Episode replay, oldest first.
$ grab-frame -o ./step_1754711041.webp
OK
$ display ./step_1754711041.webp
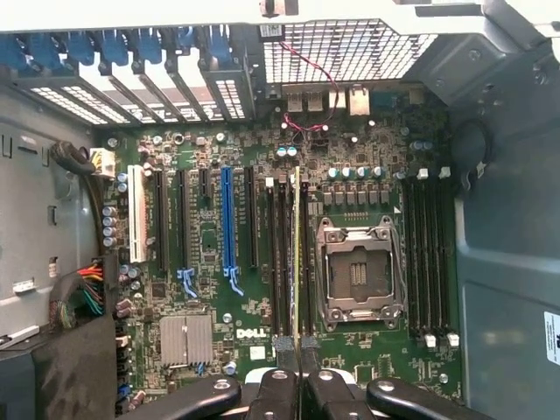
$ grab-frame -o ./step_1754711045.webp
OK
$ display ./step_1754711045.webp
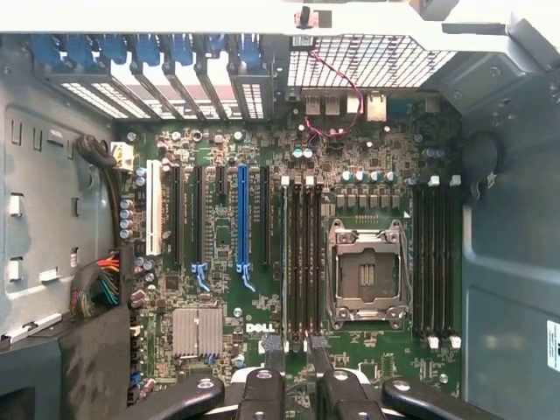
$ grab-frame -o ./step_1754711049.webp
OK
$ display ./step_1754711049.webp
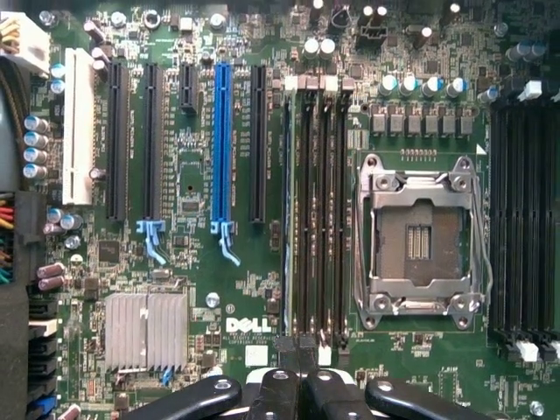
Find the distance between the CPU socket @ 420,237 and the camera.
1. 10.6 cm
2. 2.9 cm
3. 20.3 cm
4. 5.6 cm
3
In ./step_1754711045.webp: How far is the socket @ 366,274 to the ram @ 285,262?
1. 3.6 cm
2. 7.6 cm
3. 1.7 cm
2
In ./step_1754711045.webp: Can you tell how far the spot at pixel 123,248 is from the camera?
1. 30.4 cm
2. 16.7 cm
1
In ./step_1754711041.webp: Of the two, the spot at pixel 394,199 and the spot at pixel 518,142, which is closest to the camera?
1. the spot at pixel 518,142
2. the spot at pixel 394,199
1
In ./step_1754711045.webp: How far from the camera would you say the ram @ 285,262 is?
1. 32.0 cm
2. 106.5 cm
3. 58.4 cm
1
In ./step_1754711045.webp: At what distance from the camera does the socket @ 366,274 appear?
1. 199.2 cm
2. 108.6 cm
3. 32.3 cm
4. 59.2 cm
3
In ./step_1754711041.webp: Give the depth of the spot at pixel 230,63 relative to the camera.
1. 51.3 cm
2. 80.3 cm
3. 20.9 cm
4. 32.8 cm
3
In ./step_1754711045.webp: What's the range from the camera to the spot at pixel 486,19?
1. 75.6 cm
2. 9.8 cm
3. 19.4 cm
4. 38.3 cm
3
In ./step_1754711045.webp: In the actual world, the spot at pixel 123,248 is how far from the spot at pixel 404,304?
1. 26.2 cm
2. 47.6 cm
1
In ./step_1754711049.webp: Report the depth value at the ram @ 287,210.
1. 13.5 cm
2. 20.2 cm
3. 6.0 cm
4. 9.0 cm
2
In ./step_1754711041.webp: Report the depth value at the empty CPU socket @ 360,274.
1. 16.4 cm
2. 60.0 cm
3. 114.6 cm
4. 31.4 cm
4
